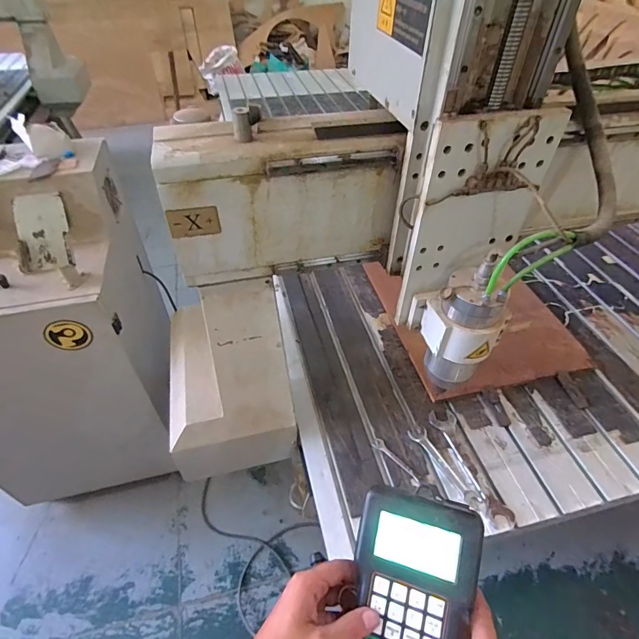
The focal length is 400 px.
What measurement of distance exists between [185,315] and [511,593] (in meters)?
1.369

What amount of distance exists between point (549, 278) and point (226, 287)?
103.6 cm

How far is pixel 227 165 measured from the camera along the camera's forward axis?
2.025 feet

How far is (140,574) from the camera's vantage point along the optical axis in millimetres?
1330

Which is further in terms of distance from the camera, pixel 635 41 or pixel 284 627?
pixel 635 41

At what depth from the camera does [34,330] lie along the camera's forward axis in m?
0.904

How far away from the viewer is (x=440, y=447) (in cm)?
85.2

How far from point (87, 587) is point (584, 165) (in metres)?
1.816

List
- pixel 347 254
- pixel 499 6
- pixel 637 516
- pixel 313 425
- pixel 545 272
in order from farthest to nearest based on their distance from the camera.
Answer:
1. pixel 637 516
2. pixel 545 272
3. pixel 313 425
4. pixel 347 254
5. pixel 499 6

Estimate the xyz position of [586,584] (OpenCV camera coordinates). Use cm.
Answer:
(87.5, 86.9, 131.4)

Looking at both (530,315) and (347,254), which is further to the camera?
(530,315)

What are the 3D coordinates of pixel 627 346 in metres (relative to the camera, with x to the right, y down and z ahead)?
(0.815, 0.072, 1.060)

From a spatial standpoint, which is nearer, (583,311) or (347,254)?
(347,254)

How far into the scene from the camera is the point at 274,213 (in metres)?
0.691

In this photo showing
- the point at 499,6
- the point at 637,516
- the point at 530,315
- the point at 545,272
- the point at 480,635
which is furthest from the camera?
the point at 637,516

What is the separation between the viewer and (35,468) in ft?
3.860

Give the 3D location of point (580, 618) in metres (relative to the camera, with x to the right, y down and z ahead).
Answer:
(0.826, 0.946, 1.269)

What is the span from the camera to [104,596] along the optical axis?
1295mm

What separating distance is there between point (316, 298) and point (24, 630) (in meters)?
1.356

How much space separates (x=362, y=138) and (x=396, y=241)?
19.3 centimetres

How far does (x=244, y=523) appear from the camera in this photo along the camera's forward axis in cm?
144.9

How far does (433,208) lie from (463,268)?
0.508ft

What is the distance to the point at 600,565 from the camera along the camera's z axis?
4.392 feet
